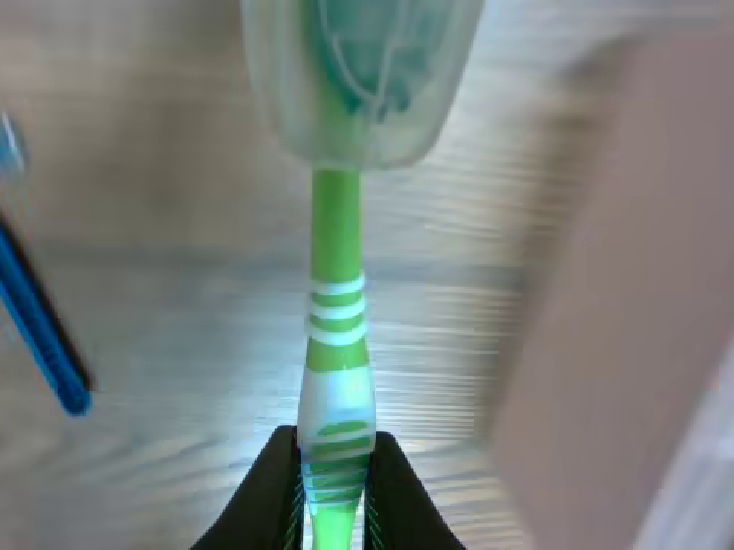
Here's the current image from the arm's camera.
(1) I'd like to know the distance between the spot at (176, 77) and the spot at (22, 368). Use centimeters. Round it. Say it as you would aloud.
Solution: Thirteen centimetres.
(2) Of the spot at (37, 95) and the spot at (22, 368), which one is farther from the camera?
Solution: The spot at (22, 368).
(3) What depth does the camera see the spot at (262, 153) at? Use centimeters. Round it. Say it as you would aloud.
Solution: Seventeen centimetres.
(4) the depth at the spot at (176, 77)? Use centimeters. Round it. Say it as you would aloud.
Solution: Sixteen centimetres.
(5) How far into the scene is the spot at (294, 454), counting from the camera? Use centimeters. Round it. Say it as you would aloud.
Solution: Eight centimetres.
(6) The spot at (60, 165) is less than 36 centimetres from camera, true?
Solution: Yes.
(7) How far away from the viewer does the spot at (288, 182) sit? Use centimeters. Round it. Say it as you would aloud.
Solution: Eighteen centimetres.
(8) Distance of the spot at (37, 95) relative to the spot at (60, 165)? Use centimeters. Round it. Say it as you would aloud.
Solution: Two centimetres.
